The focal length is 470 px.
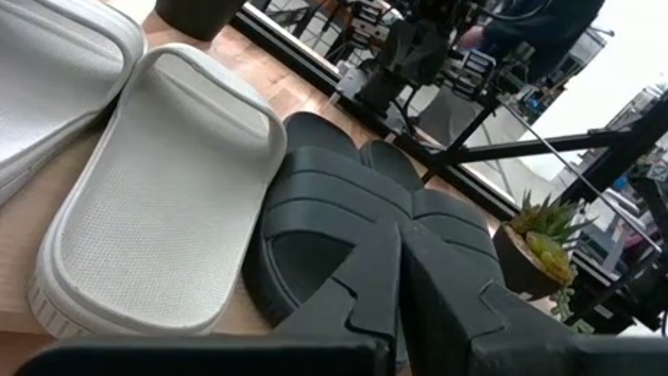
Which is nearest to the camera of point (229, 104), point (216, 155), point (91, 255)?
point (91, 255)

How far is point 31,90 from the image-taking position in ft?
0.80

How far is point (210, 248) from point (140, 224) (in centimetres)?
3.3

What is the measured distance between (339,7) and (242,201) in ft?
5.32

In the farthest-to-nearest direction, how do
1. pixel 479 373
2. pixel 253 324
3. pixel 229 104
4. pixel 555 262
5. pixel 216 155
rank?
1. pixel 555 262
2. pixel 229 104
3. pixel 216 155
4. pixel 253 324
5. pixel 479 373

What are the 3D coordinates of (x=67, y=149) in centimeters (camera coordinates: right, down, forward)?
(-14.0, -2.0, 25.3)

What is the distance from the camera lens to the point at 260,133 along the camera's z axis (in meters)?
0.31

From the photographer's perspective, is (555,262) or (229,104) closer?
(229,104)

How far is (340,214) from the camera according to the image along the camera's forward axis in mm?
268

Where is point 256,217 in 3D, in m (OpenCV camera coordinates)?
(-0.043, 0.016, 0.266)

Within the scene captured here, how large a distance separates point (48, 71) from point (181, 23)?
375 millimetres

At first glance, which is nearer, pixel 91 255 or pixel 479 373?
pixel 479 373

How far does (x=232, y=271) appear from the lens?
22.8 cm

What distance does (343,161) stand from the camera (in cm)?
30.8

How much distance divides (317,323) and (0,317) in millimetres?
175

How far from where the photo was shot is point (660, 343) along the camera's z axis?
0.114 feet

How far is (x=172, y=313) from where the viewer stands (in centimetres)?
19.5

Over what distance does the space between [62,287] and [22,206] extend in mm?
62

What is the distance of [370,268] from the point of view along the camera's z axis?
0.08 metres

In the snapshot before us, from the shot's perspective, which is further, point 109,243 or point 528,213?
point 528,213

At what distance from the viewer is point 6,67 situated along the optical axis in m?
0.24

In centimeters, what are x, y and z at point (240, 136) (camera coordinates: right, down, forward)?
(-6.0, -3.3, 30.5)

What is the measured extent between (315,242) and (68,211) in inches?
4.60
